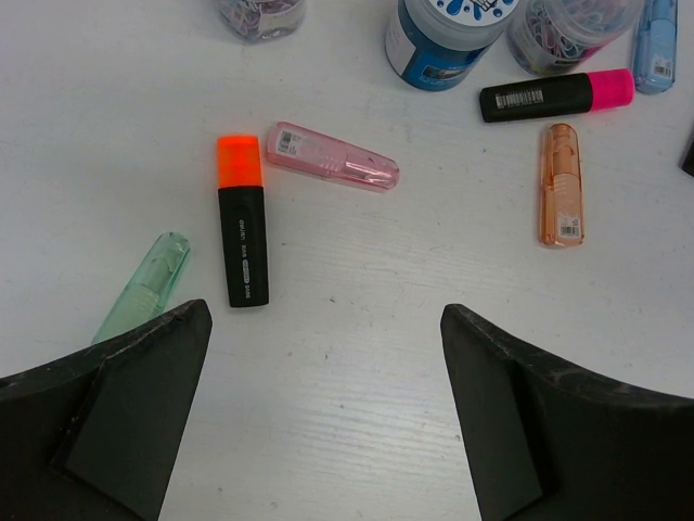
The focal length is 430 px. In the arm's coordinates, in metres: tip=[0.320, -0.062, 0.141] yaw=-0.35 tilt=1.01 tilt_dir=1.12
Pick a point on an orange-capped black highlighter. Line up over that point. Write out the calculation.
Orange-capped black highlighter: at (242, 224)
Spot straight below the gripper: (303, 313)
Offset right in the image ≈ -0.039 m
Offset up in the image ≈ 0.053 m
Image right, in the arm's axes = (cos(yaw), sin(yaw)) = (cos(-0.35), sin(-0.35)) = (0.939, -0.343)
Image up, in the arm's axes = (-sin(yaw), cos(yaw)) = (0.343, 0.939)
Move = offset right × image right + offset up × image up = -0.039 × (0.939, -0.343) + 0.053 × (0.343, 0.939) = (-0.018, 0.063) m
New position = tip + move = (0.320, -0.062) + (-0.018, 0.063) = (0.302, 0.001) m
Length of the move = √((-0.018)² + 0.063²) = 0.066 m
Lined up to begin with (within 0.02 m)? 0.066 ≥ 0.02, so no
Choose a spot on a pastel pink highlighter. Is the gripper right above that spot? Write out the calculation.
Pastel pink highlighter: at (333, 156)
Spot straight below the gripper: (303, 313)
Offset right in the image ≈ 0.017 m
Offset up in the image ≈ 0.097 m
Image right, in the arm's axes = (cos(yaw), sin(yaw)) = (cos(-0.35), sin(-0.35)) = (0.939, -0.343)
Image up, in the arm's axes = (-sin(yaw), cos(yaw)) = (0.343, 0.939)
Move = offset right × image right + offset up × image up = 0.017 × (0.939, -0.343) + 0.097 × (0.343, 0.939) = (0.049, 0.085) m
New position = tip + move = (0.320, -0.062) + (0.049, 0.085) = (0.369, 0.023) m
Length of the move = √(0.049² + 0.085²) = 0.098 m
Lined up (within 0.02 m)? 0.098 ≥ 0.02, so no
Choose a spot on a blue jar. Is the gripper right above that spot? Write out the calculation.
Blue jar: at (446, 35)
Spot straight below the gripper: (303, 313)
Offset right in the image ≈ 0.071 m
Offset up in the image ≈ 0.148 m
Image right, in the arm's axes = (cos(yaw), sin(yaw)) = (cos(-0.35), sin(-0.35)) = (0.939, -0.343)
Image up, in the arm's axes = (-sin(yaw), cos(yaw)) = (0.343, 0.939)
Move = offset right × image right + offset up × image up = 0.071 × (0.939, -0.343) + 0.148 × (0.343, 0.939) = (0.117, 0.115) m
New position = tip + move = (0.320, -0.062) + (0.117, 0.115) = (0.437, 0.053) m
Length of the move = √(0.117² + 0.115²) = 0.164 m
Lined up (within 0.02 m)? 0.164 ≥ 0.02, so no
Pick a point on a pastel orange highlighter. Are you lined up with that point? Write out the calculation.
Pastel orange highlighter: at (561, 185)
Spot straight below the gripper: (303, 313)
Offset right in the image ≈ 0.170 m
Offset up in the image ≈ 0.085 m
Image right, in the arm's axes = (cos(yaw), sin(yaw)) = (cos(-0.35), sin(-0.35)) = (0.939, -0.343)
Image up, in the arm's axes = (-sin(yaw), cos(yaw)) = (0.343, 0.939)
Move = offset right × image right + offset up × image up = 0.170 × (0.939, -0.343) + 0.085 × (0.343, 0.939) = (0.189, 0.022) m
New position = tip + move = (0.320, -0.062) + (0.189, 0.022) = (0.509, -0.040) m
Length of the move = √(0.189² + 0.022²) = 0.190 m
Lined up (within 0.02 m)? 0.190 ≥ 0.02, so no
